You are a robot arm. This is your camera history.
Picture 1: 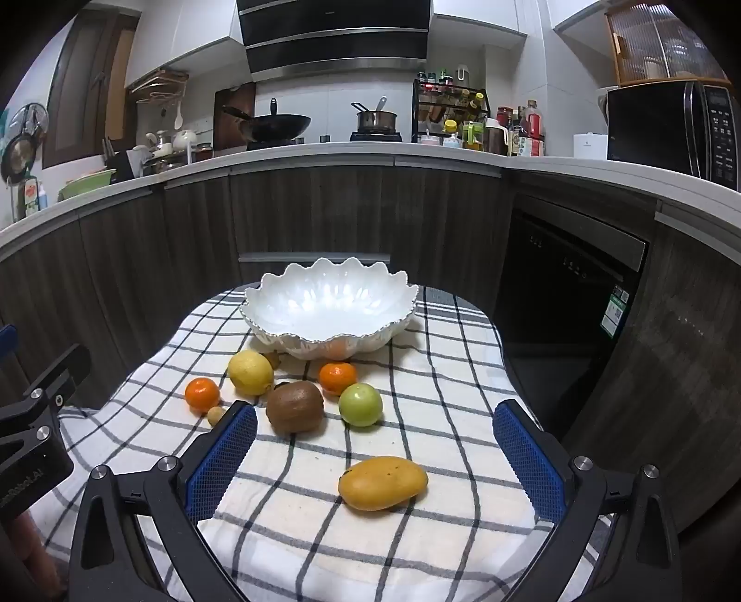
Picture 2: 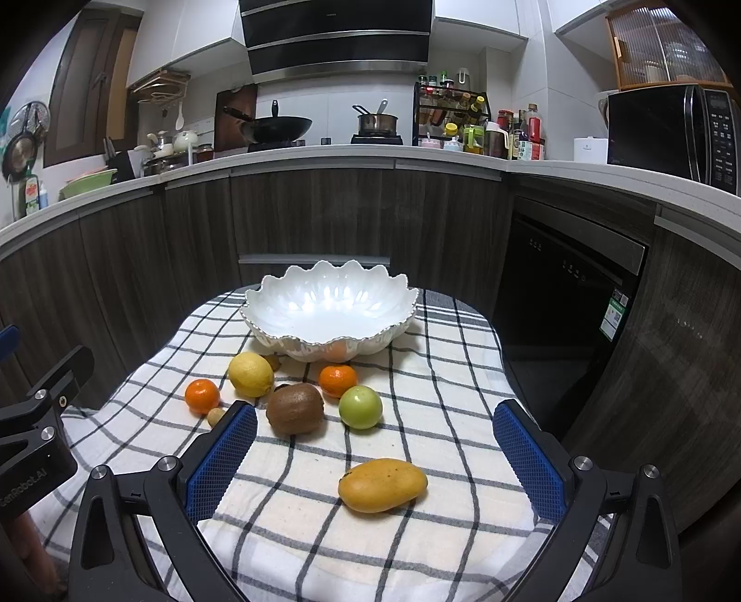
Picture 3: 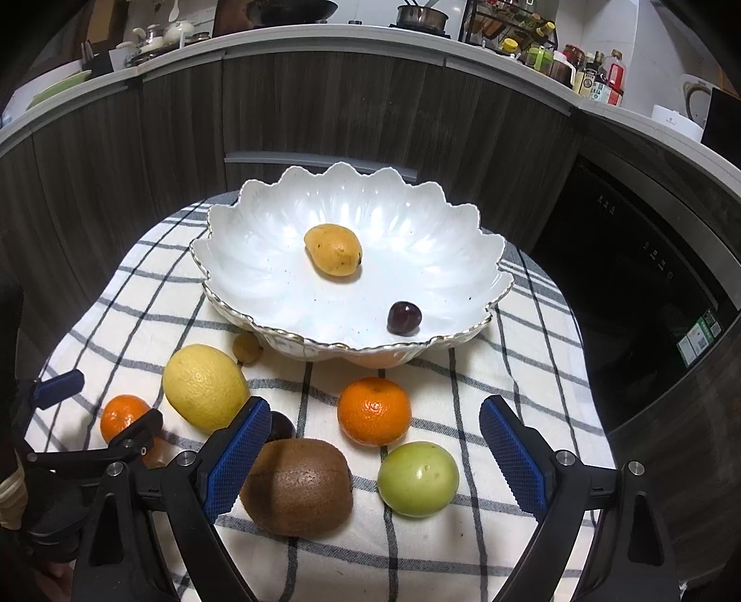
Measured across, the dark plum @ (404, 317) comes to 2.7 cm.
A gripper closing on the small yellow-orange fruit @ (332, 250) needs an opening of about 4.8 cm.
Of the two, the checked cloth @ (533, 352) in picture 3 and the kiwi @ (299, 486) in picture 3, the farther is the checked cloth.
